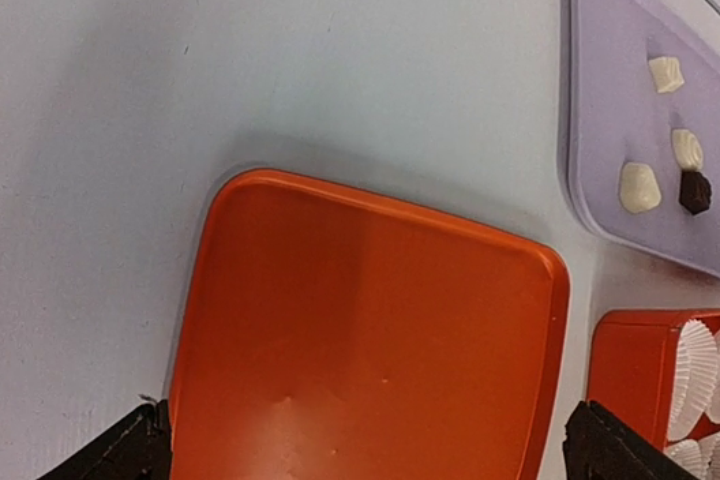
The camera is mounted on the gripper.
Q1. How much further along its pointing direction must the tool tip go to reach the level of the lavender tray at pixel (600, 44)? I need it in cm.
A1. 24.5 centimeters

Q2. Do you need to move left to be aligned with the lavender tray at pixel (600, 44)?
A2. no

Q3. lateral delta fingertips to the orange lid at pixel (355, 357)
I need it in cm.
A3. left by 0.6 centimeters

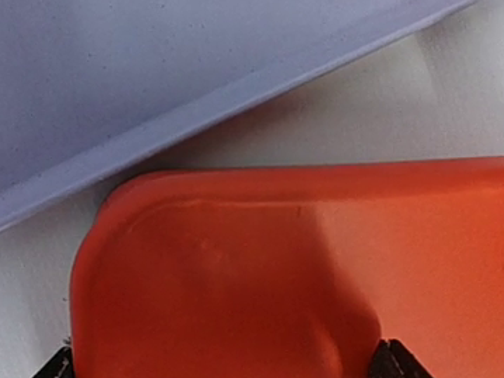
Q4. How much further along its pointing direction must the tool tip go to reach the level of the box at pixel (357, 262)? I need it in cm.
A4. 1.0 centimeters

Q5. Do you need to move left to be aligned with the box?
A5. no

